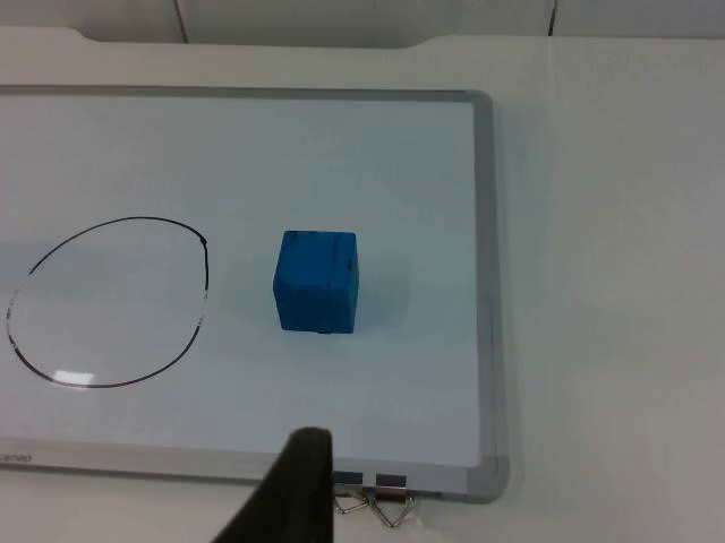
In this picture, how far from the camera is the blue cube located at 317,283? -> 43.3 cm
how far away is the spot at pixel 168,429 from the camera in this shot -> 42.9 cm
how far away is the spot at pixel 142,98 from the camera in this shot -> 65.8 cm
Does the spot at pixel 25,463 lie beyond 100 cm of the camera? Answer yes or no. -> No
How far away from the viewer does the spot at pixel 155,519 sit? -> 39.8 cm
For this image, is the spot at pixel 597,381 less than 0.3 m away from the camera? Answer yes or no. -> No
